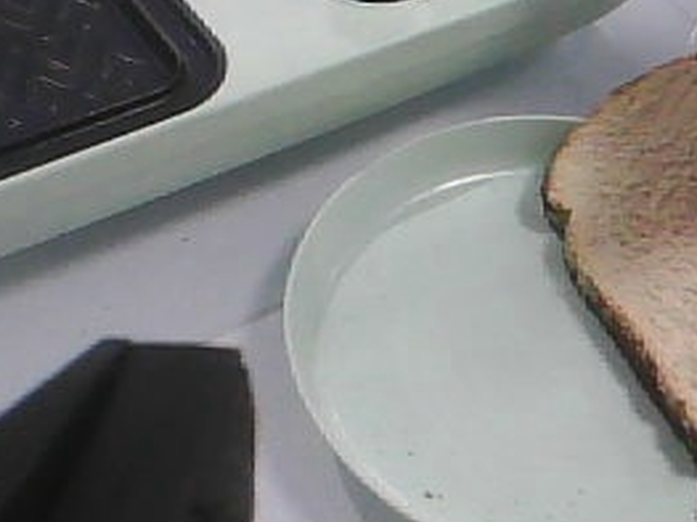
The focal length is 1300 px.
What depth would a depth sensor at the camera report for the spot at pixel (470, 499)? 39.5 centimetres
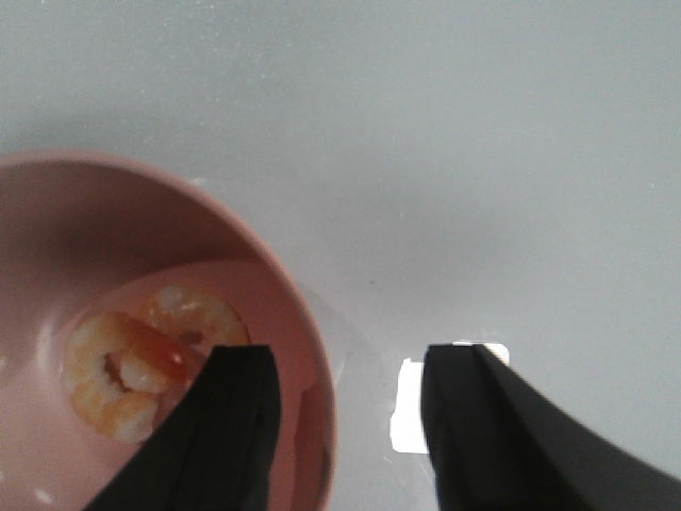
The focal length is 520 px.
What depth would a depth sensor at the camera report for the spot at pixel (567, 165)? 18.8 centimetres
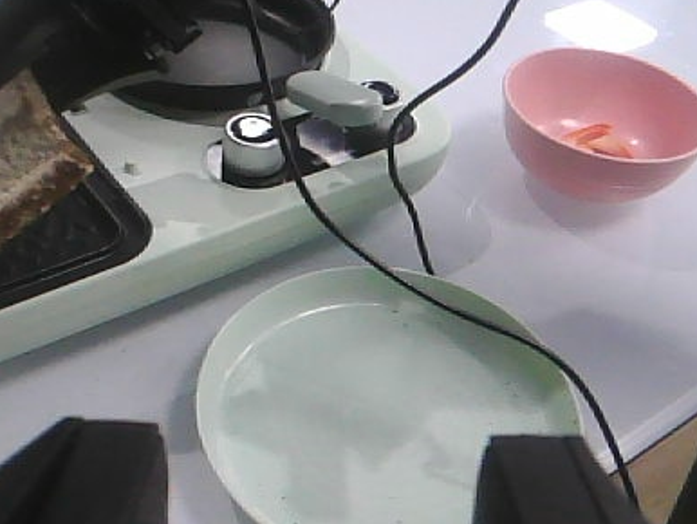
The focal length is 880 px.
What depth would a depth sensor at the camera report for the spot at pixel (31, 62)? 36.3 centimetres
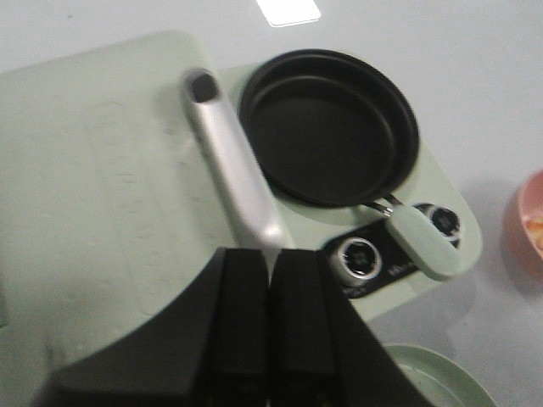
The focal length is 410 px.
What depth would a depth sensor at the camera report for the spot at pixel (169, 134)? 27.3 centimetres
